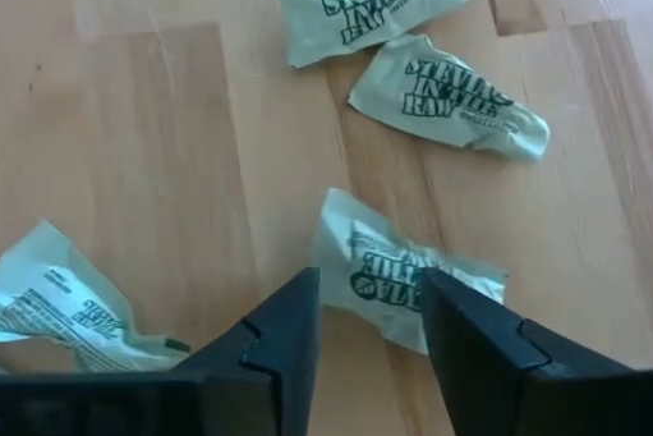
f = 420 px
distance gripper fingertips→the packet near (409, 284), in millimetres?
The packet near (409, 284) is 8mm away.
